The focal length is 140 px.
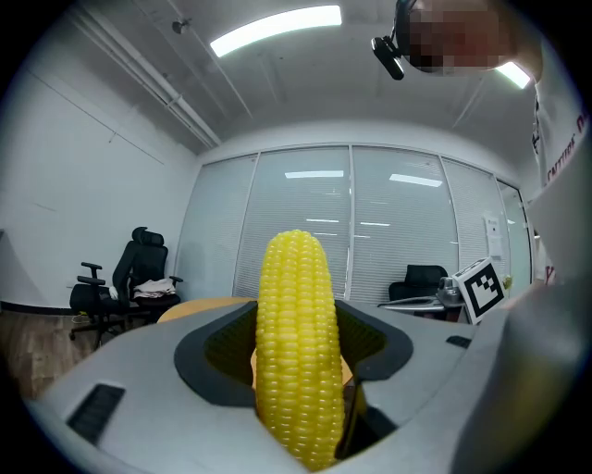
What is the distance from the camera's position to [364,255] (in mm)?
1049

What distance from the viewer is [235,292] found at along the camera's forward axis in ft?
4.165

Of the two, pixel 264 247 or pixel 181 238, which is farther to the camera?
pixel 181 238

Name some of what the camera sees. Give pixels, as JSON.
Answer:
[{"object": "corn cob", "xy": [297, 343]}, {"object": "glass wall", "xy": [370, 231]}]

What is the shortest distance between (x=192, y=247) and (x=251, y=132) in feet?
5.814

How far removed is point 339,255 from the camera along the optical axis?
1.100m

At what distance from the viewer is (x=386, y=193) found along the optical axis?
3.616 feet

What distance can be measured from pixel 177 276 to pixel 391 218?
8.524 feet

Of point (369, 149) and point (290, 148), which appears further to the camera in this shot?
point (290, 148)

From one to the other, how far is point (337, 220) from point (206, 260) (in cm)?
147.0

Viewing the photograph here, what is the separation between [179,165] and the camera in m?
1.645

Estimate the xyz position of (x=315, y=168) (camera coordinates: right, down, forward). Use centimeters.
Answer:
(20.4, -66.9, 132.3)

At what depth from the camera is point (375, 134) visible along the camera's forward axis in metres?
1.236

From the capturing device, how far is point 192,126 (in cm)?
138.6

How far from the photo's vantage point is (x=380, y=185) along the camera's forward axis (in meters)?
1.126

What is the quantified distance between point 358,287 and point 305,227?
667 millimetres

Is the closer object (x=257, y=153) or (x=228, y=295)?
(x=228, y=295)

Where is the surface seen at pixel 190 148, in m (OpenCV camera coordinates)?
(-1.745, -1.434, 1.760)
